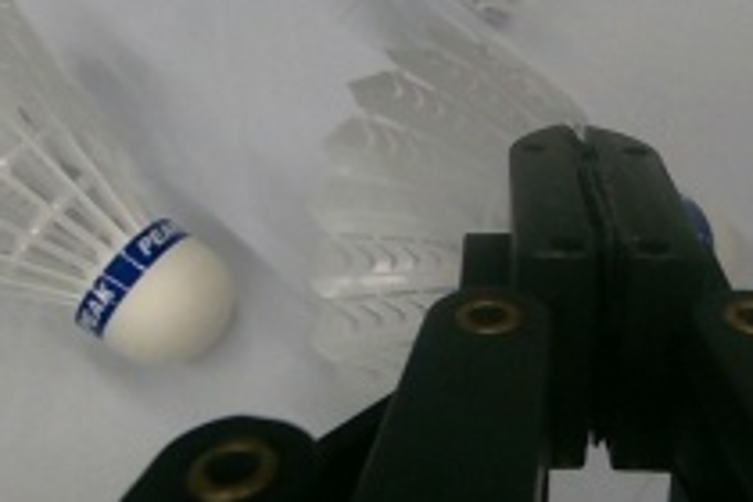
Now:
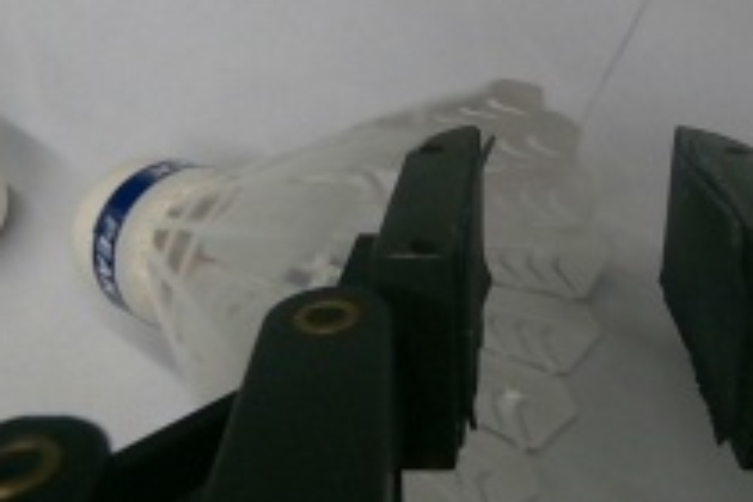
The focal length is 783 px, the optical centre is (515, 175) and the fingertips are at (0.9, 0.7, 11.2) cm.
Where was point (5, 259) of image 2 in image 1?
[222, 356]
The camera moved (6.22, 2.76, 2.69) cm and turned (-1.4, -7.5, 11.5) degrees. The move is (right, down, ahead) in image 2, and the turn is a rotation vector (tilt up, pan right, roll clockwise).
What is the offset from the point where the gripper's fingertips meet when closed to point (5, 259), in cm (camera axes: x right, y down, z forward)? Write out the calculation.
Match in image 1: (222, 356)
Lens distortion: small
Without the rotation = (222, 356) rotated by (1.4, 7.5, -11.5) degrees = (372, 372)
Disparity in x = 372 - 5 = 367 px
Pixels from centre = 372 - 515 = -143 px
Depth = (focal length * move right - pixels from centre * move ahead) / disparity = (783 * 6.22 - (-143) * 2.69) / 367 = (4870.26 - (-384.67)) / 367 = 5254.93 / 367 = 14.3 cm
Right of the camera = (x - centre x) * depth / focal length = (5 - 515) * 14.3 / 783 = -9.3 cm
Down from the camera = (y - centre y) * depth / focal length = (259 - 175) * 14.3 / 783 = 1.5 cm
Offset = (right, down, depth) - fingertips = (-9.3, 1.5, 14.3) - (0.9, 0.7, 11.2) = (-10.2, 0.8, 3.1) cm
Is that point where the fingertips would close? no
